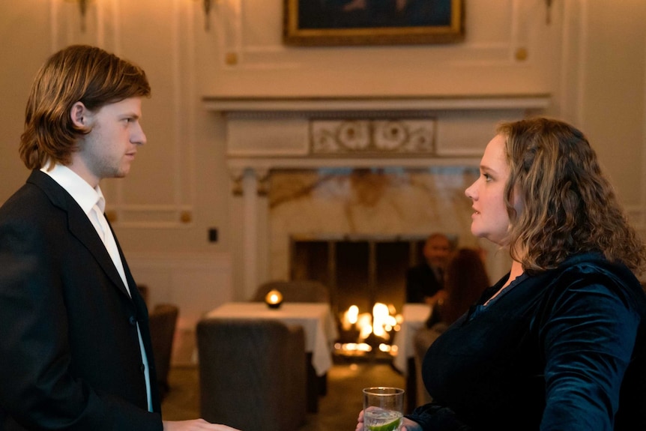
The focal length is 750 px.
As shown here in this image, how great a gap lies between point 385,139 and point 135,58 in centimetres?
225

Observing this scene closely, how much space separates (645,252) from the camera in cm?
152

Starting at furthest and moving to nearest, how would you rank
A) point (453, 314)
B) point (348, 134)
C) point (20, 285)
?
point (348, 134) → point (453, 314) → point (20, 285)

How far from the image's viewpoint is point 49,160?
169 centimetres

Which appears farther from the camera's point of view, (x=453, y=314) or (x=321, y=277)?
(x=321, y=277)

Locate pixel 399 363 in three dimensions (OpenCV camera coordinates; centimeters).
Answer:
(50, 96, 486)

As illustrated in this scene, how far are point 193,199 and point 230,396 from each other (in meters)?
2.55

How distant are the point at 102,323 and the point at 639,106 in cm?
554

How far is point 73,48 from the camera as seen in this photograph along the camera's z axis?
1.69 m

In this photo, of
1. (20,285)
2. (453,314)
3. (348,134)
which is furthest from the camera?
(348,134)

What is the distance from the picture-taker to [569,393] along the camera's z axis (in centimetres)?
117

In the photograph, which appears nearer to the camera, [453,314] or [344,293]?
[453,314]

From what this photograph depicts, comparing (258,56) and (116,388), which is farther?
(258,56)

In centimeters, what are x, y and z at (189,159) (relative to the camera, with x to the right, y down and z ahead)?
(-115, -48, 642)

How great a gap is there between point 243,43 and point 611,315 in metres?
5.43

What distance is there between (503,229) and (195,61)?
5.20 m

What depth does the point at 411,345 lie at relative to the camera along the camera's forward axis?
479 cm

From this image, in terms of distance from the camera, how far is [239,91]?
20.6 feet

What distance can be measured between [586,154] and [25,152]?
1228mm

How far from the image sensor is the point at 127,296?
1.70 meters

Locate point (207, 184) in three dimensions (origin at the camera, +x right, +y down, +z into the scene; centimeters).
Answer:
(-99, -27, 644)

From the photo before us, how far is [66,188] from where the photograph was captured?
5.45 ft

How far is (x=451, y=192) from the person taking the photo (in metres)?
6.26
